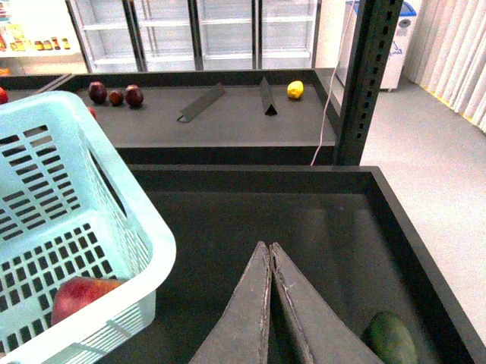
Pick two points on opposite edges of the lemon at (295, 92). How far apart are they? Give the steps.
Physical size ~ 8.5 cm
Edges: (295, 80), (295, 100)
Size in the image = 100 - 80 = 20 px
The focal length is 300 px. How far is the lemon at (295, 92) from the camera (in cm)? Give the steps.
Depth = focal length * physical size / size in the image = 300 * 8.5 / 20 = 127.5 cm
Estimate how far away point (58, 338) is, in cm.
18.0
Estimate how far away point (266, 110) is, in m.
1.138
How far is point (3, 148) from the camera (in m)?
0.335
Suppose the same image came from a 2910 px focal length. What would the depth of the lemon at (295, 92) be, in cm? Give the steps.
Depth = focal length * physical size / size in the image = 2910 * 8.5 / 20 = 1236.8 cm
